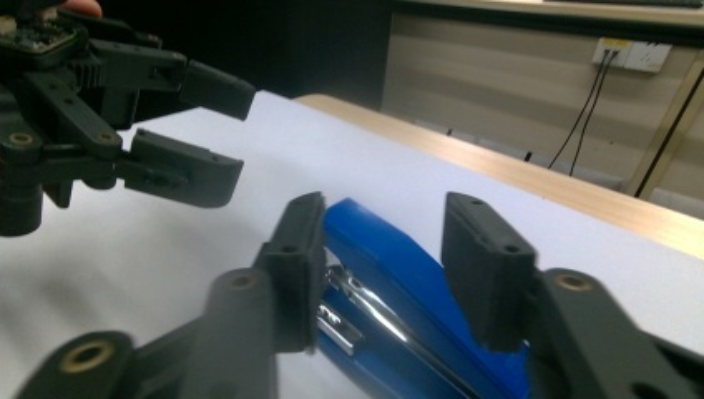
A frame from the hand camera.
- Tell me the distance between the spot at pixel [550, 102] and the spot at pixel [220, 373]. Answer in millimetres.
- Around 1399 millimetres
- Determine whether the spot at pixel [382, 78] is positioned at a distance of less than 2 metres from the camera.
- Yes
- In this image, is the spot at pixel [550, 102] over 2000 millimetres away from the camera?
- No
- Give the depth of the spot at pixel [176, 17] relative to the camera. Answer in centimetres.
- Around 69 centimetres
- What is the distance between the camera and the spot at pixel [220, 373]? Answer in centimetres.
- Around 5 centimetres
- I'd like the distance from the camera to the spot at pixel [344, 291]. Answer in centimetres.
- Around 18 centimetres
